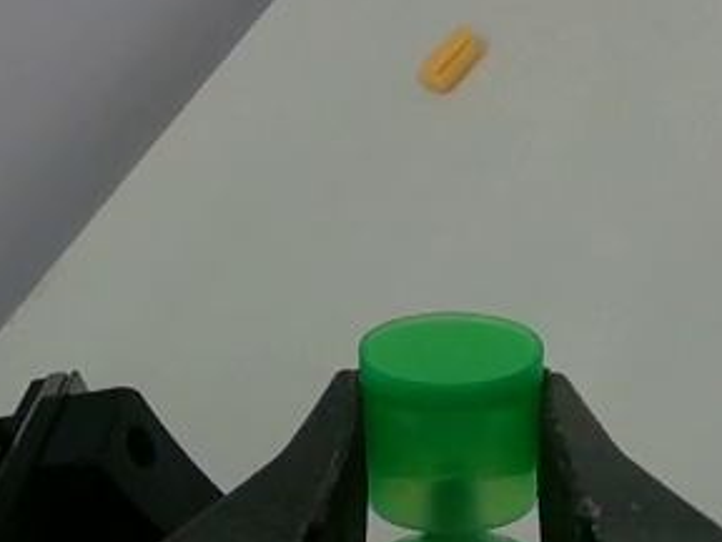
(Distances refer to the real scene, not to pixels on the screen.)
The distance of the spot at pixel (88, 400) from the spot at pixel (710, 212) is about 40 cm.
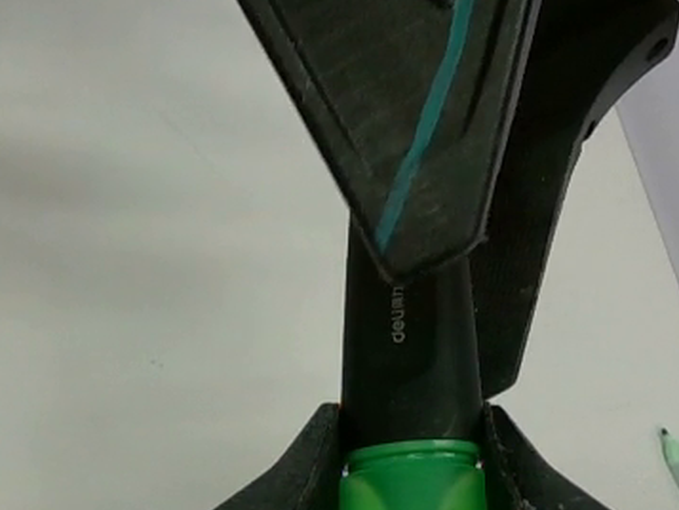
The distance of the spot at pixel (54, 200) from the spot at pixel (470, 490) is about 36 cm.
